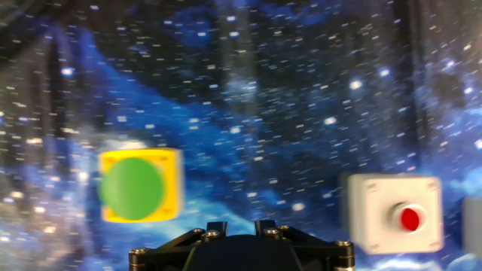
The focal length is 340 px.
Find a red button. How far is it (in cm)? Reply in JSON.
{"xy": [409, 217], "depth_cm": 32.7}
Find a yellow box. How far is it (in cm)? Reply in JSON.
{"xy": [166, 157], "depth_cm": 35.6}
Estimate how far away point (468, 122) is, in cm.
42.1
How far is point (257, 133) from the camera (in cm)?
41.5
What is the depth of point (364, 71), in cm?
41.6
